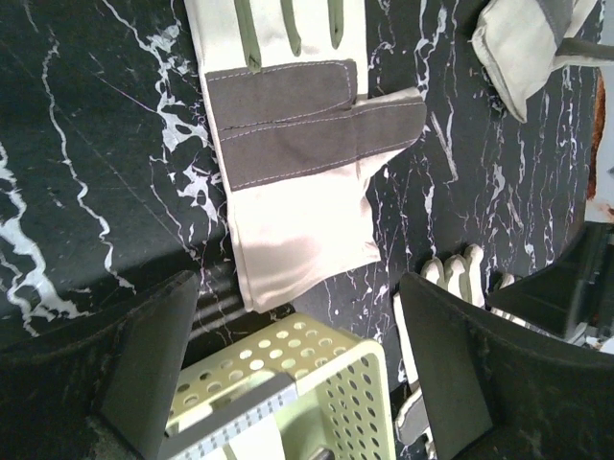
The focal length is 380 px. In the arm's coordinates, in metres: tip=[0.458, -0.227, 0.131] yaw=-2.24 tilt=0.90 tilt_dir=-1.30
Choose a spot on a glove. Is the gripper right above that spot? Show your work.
Glove: at (301, 141)
Going straight down, the gripper lands at: (193, 235)
Error right in the image: about 0.073 m
Error up in the image: about 0.061 m
Image right, in the arm's axes = (cos(yaw), sin(yaw)) = (cos(-2.24), sin(-2.24)) = (-0.620, -0.784)
Image up, in the arm's axes = (-sin(yaw), cos(yaw)) = (0.784, -0.620)
Move = error right * image right + error up * image up = 0.073 * (-0.620, -0.784) + 0.061 * (0.784, -0.620) = (0.003, -0.095) m
New position = tip + move = (0.458, -0.227) + (0.003, -0.095) = (0.461, -0.322) m
Length of the move = sqrt(0.003^2 + (-0.095)^2) = 0.095 m
Lined up (within 0.02 m)? 0.095 >= 0.02, so no
